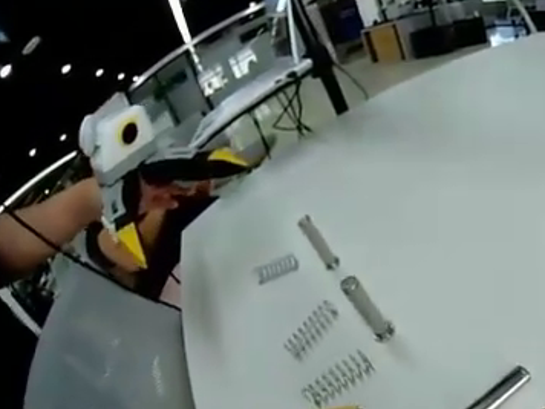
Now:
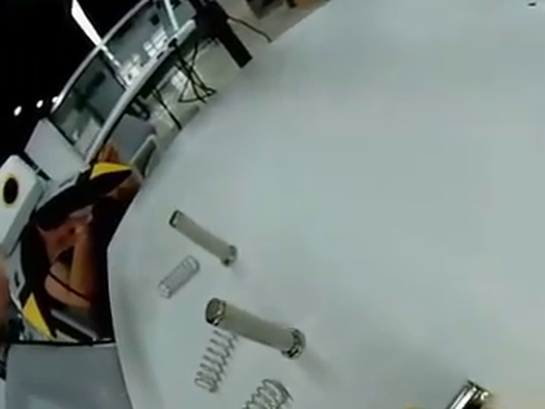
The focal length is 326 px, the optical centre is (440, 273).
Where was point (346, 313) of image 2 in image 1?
[431, 316]
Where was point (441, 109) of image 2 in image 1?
[515, 188]
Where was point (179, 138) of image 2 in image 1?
[278, 161]
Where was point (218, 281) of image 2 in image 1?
[316, 280]
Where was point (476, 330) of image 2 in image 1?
[524, 336]
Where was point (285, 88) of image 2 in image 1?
[385, 143]
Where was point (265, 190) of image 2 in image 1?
[369, 221]
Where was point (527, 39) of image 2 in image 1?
out of view
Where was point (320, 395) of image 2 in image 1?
[400, 369]
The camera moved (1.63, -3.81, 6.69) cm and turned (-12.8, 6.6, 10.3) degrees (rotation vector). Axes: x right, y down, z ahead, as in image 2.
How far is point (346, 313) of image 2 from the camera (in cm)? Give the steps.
Match in image 1: (431, 316)
Lens distortion: small
With the camera's turn undone = (431, 316) rotated by (12.8, -6.6, -10.3) degrees = (395, 248)
Shift in y = 248 − 313 = -65 px
Pixels from centre = 248 − 273 = -25 px
Depth = (focal length × move down − pixels from centre × move ahead) / shift = (326 × (-3.81) − (-25) × 6.69) / (-65) = (-1242.06 − (-167.25)) / (-65) = -1074.81 / (-65) = 16.5 cm
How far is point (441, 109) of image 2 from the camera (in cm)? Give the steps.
Match in image 1: (515, 188)
Lens distortion: too large to triangulate
Estimated depth ≈ 20.9 cm
